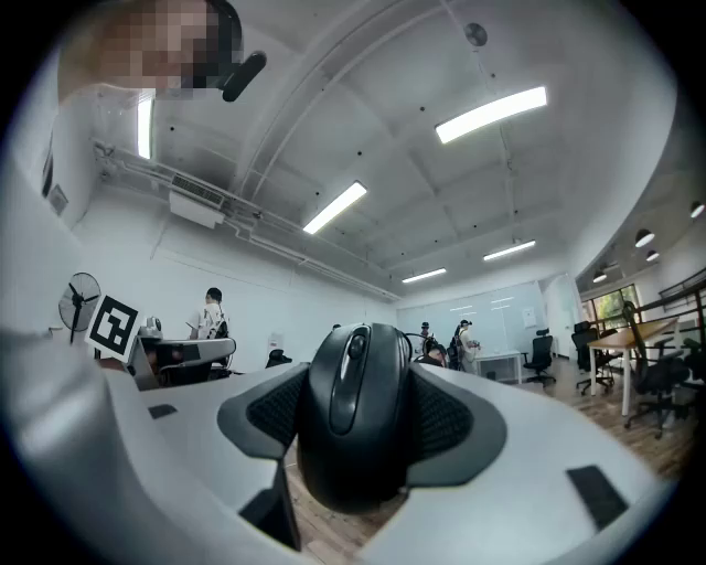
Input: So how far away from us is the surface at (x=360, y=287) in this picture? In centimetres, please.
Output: 493.4 centimetres
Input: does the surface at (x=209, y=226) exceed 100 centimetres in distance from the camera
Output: Yes
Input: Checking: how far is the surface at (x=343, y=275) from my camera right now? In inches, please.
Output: 151.4 inches
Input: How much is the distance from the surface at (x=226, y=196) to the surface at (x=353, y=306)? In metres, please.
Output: 3.754 metres
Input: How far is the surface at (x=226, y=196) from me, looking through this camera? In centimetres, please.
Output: 213.8 centimetres
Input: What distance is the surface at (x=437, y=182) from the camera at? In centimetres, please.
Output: 256.6 centimetres
